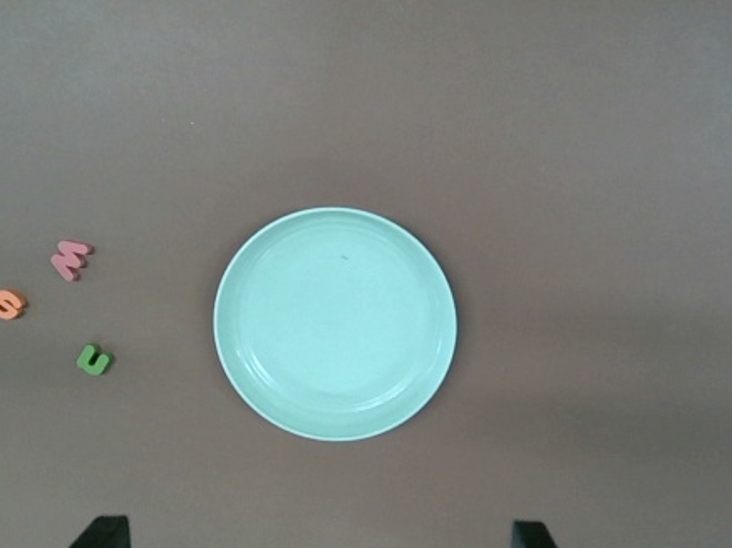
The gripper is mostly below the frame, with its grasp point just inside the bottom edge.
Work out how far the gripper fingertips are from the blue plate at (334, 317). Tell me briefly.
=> 38.9 cm.
